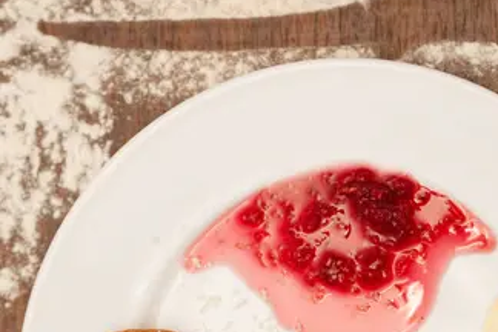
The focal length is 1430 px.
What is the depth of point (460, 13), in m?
0.489
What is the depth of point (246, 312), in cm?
48.7
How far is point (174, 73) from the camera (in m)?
0.500
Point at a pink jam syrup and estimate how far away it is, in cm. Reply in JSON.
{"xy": [345, 252], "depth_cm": 48.1}
